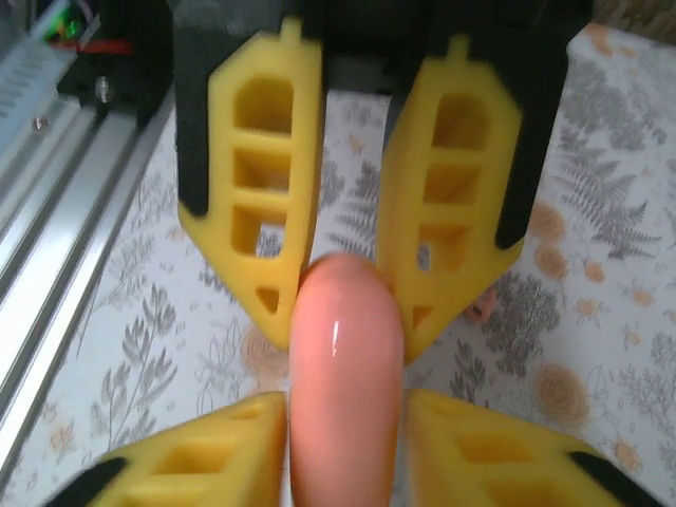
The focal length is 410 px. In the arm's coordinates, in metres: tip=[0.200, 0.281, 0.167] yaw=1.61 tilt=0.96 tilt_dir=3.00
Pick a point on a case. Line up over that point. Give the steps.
Case: pixel (345, 370)
Spot straight below the gripper: (346, 410)
Error right in the image ≈ -0.007 m
Error up in the image ≈ 0.002 m
Image right, in the arm's axes = (cos(yaw), sin(yaw)) = (cos(1.61), sin(1.61)) = (-0.039, 0.999)
Image up, in the arm's axes = (-sin(yaw), cos(yaw)) = (-0.999, -0.039)
Move = error right × image right + error up × image up = -0.007 × (-0.039, 0.999) + 0.002 × (-0.999, -0.039) = (-0.002, -0.007) m
Goal = tip + move = (0.200, 0.281) + (-0.002, -0.007) = (0.198, 0.274) m
Length of the move = √((-0.002)² + (-0.007)²) = 0.007 m
Lined up already (within 0.02 m)? 0.007 < 0.02, so yes
